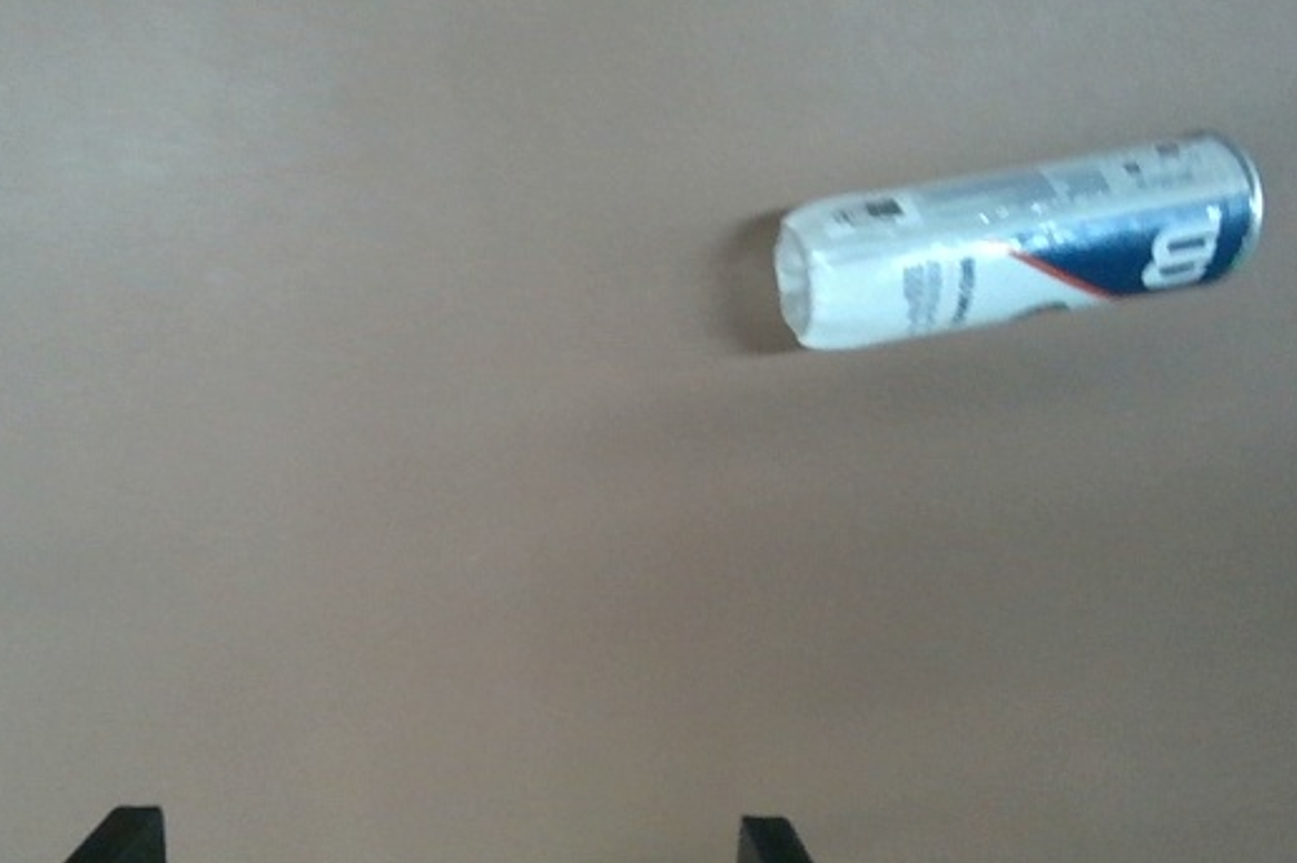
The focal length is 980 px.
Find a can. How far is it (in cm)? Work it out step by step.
Pixel: (889, 264)
Endpoints: (1008, 171), (1032, 312)
Span in the image = √((1032 - 1008)² + (312 - 171)²) = 143 px
Physical span ≈ 6.9 cm
Depth = focal length · physical span / span in the image = 980 · 6.9 / 143 = 47.3 cm
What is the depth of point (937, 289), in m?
0.465
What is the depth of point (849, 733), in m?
0.629
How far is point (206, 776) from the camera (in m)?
0.626
